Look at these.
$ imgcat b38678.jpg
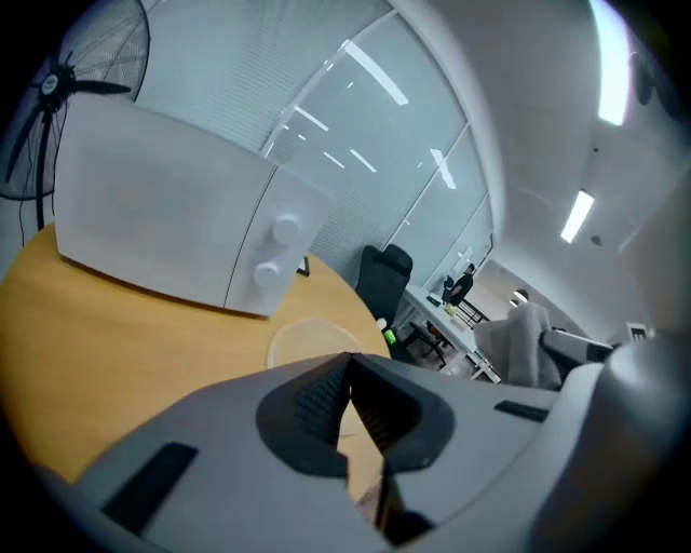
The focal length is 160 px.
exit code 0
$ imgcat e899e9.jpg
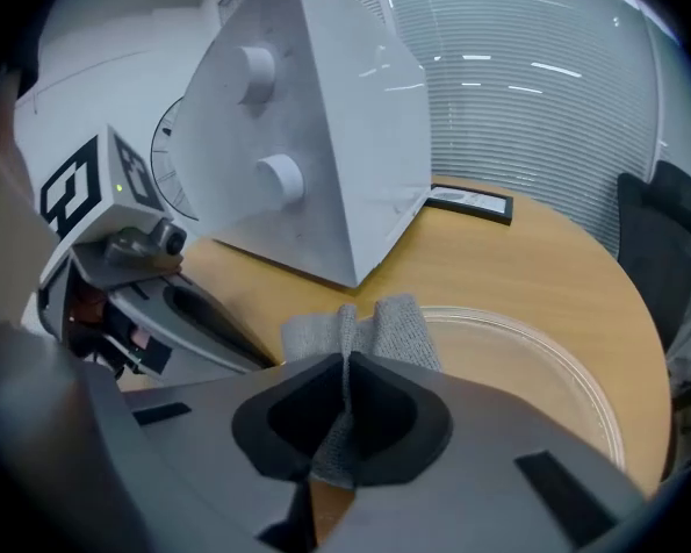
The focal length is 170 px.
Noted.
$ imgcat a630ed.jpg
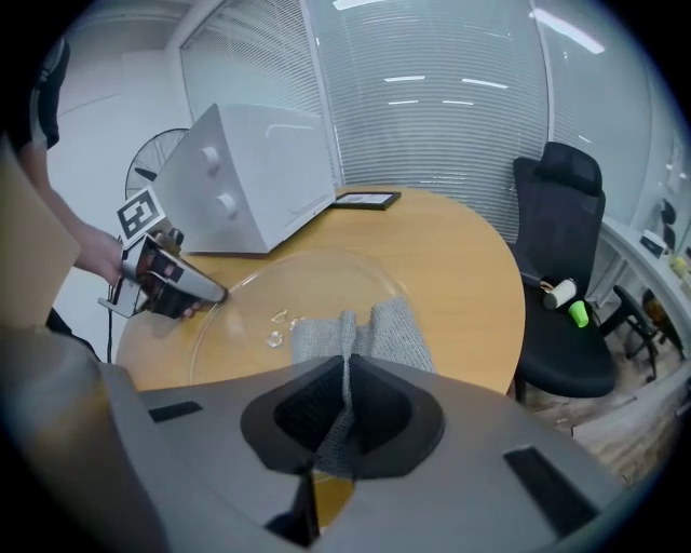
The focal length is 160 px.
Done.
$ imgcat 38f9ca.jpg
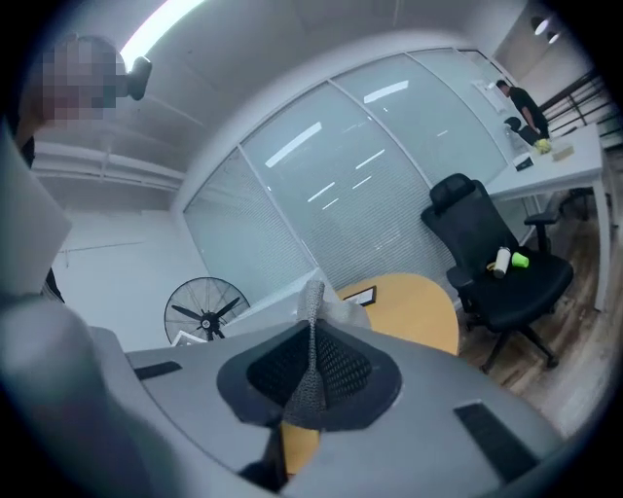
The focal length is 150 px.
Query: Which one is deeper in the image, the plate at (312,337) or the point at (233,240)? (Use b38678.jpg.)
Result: The plate at (312,337)
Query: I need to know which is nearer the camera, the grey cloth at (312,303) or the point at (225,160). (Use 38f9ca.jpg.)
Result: The grey cloth at (312,303)
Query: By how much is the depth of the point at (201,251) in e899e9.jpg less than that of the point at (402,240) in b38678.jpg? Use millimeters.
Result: 1054 mm
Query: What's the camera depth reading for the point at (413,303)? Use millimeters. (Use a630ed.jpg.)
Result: 159 mm
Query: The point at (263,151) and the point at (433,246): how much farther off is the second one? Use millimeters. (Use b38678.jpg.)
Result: 1067 mm
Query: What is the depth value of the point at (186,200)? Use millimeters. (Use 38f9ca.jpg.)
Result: 1413 mm
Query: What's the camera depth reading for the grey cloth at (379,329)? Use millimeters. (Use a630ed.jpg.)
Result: 114 mm
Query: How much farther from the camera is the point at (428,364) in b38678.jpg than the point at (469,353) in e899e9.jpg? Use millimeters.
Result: 1836 mm
